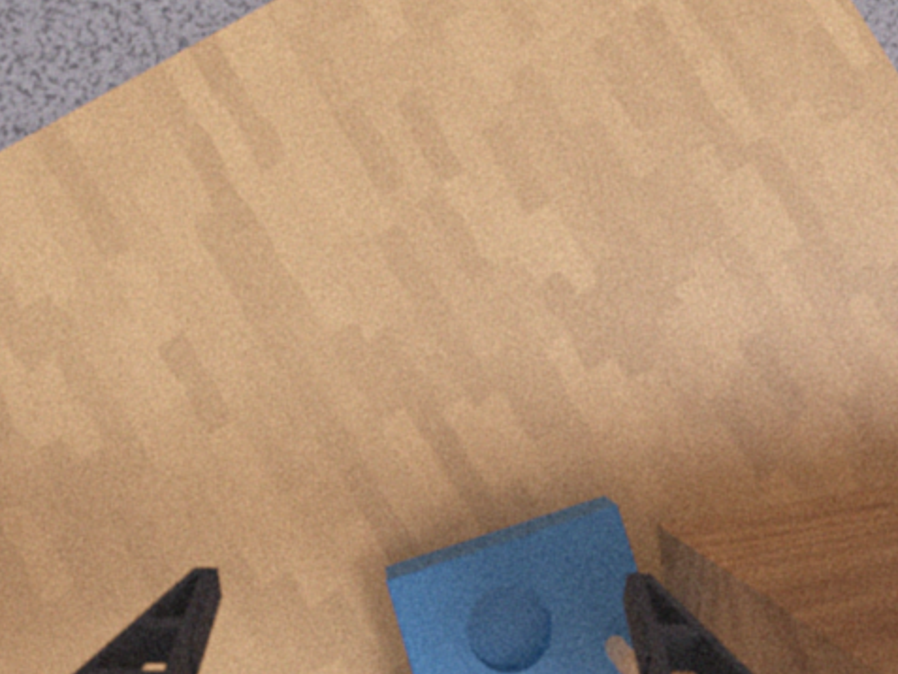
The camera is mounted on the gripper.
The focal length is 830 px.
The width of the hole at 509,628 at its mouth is 2.2 cm.
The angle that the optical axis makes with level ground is 85°.
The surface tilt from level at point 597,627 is 0°.
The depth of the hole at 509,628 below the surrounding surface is 0.5 cm.
